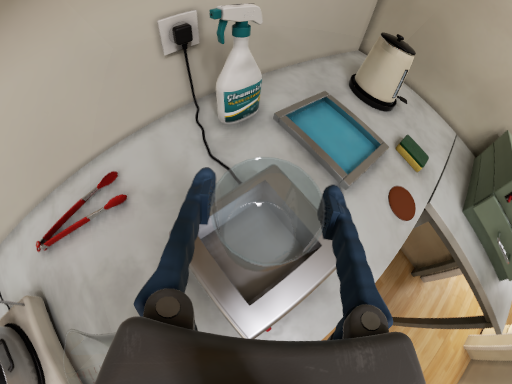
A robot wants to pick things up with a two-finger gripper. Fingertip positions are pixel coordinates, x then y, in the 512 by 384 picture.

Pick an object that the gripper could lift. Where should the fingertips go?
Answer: [[366, 153], [381, 161]]

